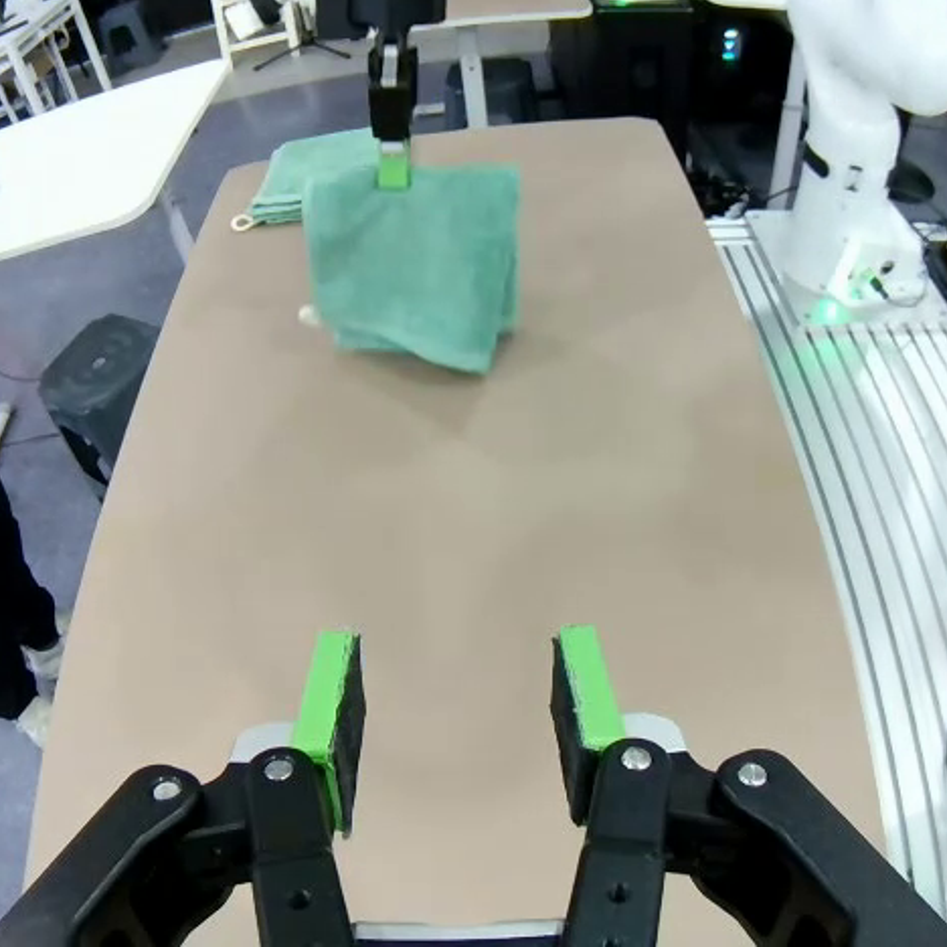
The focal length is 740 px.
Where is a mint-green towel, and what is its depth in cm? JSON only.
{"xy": [411, 268], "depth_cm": 57.2}
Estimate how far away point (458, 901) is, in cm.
39.3
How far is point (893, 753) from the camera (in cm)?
52.1
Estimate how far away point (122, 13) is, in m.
2.75
